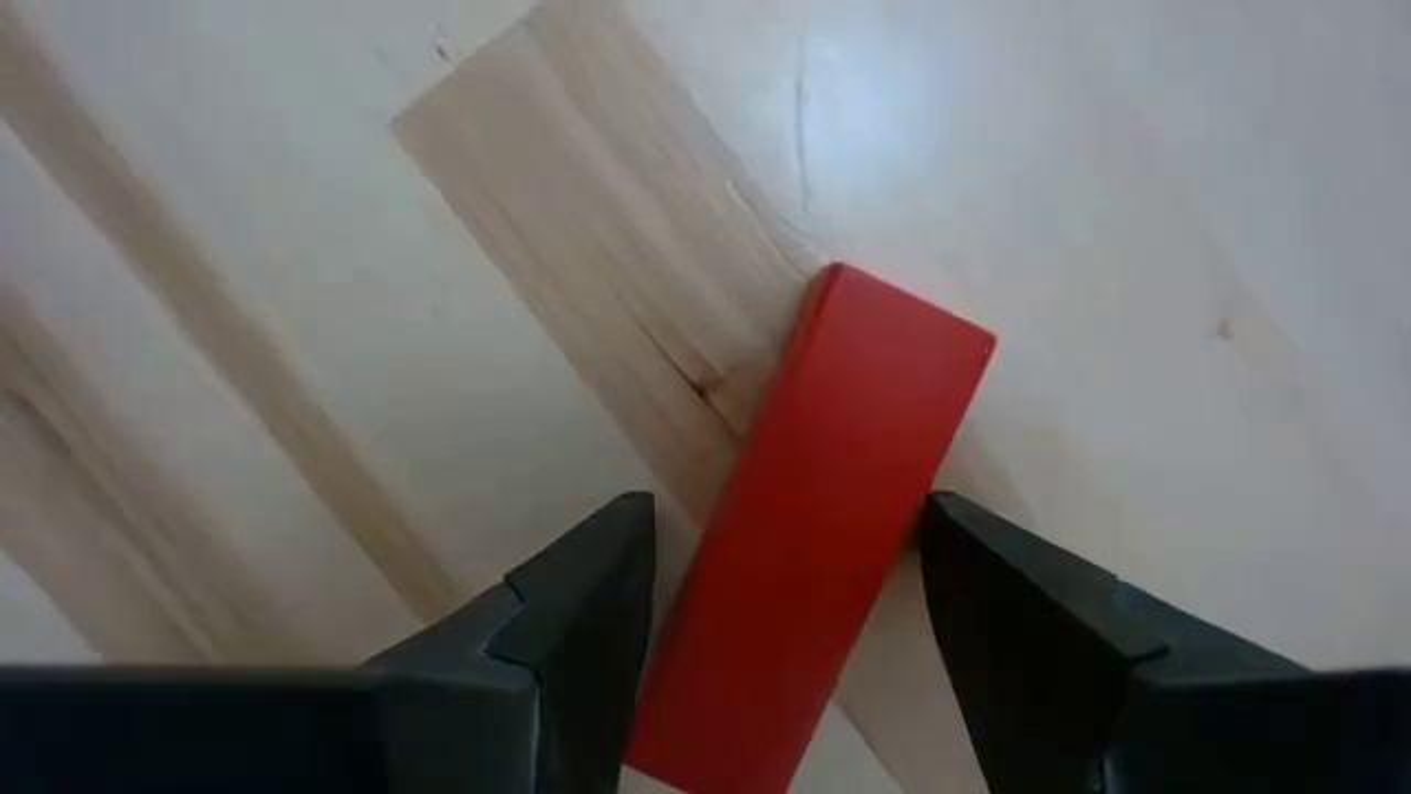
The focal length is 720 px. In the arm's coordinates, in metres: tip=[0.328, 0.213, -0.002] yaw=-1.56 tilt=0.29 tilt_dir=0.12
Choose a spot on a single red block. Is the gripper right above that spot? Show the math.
Single red block: at (821, 532)
Where the gripper would land: (783, 520)
Offset right in the picture ≈ 0.005 m
Offset up in the picture ≈ 0.002 m
Picture right, in the arm's axes = (cos(yaw), sin(yaw)) = (cos(-1.56), sin(-1.56)) = (0.011, -1.000)
Picture up, in the arm's axes = (-sin(yaw), cos(yaw)) = (1.000, 0.011)
Move = offset right × picture right + offset up × picture up = 0.005 × (0.011, -1.000) + 0.002 × (1.000, 0.011) = (0.002, -0.005) m
Target = tip + move = (0.328, 0.213) + (0.002, -0.005) = (0.330, 0.208) m
Length of the move = √(0.002² + (-0.005)²) = 0.005 m
Lined up (within 0.02 m)? 0.005 < 0.02, so yes
